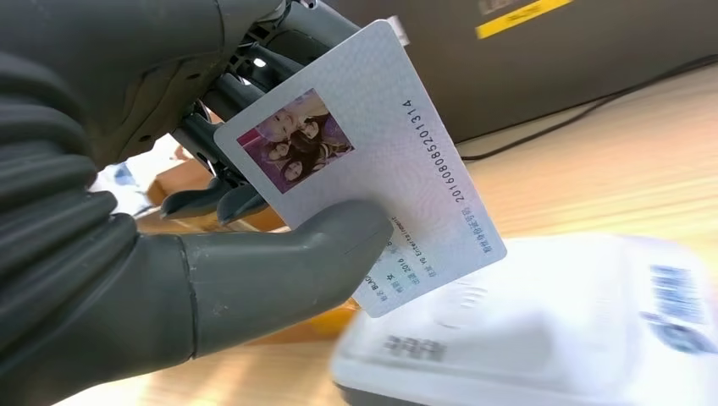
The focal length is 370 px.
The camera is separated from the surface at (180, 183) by 0.289 metres.
